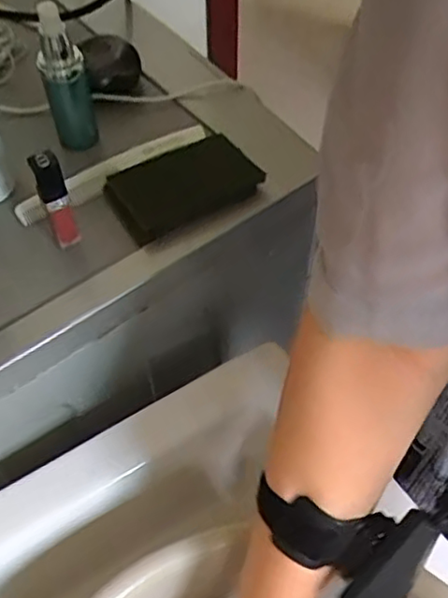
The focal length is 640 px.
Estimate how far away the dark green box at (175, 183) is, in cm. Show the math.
Endpoints: (117, 217), (247, 157)
Real size ≈ 11.4 cm
Size in pixels = √((247 - 117)² + (217 - 157)²) = 143 px
Depth = focal length · real size / size in pixels = 640 · 11.4 / 143 = 51.0 cm
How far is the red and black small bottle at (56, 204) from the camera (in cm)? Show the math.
Endpoints: (39, 152), (69, 247)
Real size ≈ 7.1 cm
Size in pixels = √((69 - 39)² + (247 - 152)²) = 100 px
Depth = focal length · real size / size in pixels = 640 · 7.1 / 100 = 45.4 cm
